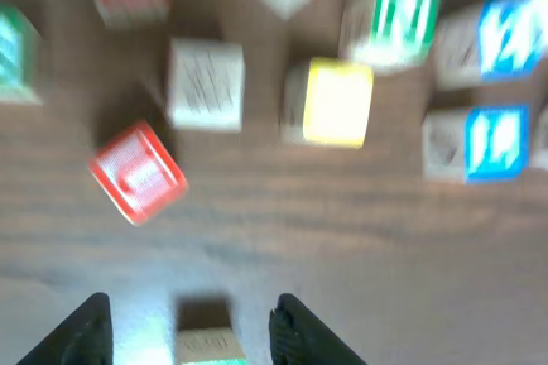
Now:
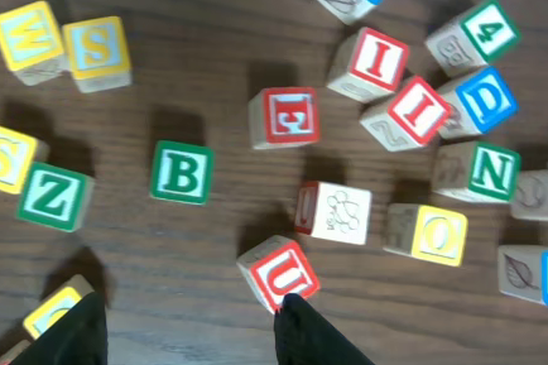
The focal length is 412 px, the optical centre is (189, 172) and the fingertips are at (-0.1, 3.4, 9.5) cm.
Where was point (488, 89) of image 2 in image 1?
out of view
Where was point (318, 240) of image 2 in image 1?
[183, 127]
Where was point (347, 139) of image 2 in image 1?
out of view
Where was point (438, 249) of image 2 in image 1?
[337, 121]
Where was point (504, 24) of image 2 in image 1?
out of view
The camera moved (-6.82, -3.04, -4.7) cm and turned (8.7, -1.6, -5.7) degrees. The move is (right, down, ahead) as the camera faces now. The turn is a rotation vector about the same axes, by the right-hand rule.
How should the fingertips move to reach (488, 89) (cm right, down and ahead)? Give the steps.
In image 1: out of view, so can't triangulate
Depth ≈ 23.5 cm
Right of the camera ≈ 17.3 cm
Down from the camera ≈ -4.8 cm
Offset = (right, down, depth) - fingertips = (17.3, -4.8, 23.5) - (-0.1, 3.4, 9.5) = (17.4, -8.2, 14.0) cm
Between the fingers? no
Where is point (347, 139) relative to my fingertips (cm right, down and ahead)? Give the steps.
In image 1: out of view, so can't triangulate
Depth ≈ 25.6 cm
Right of the camera = (x - centre x) * depth / focal length = (347 - 189) * 25.6 / 412 = 9.8 cm
Down from the camera = (y - centre y) * depth / focal length = (139 - 172) * 25.6 / 412 = -2.1 cm
Offset = (right, down, depth) - fingertips = (9.8, -2.1, 25.6) - (-0.1, 3.4, 9.5) = (9.9, -5.5, 16.1) cm
Between the fingers? no
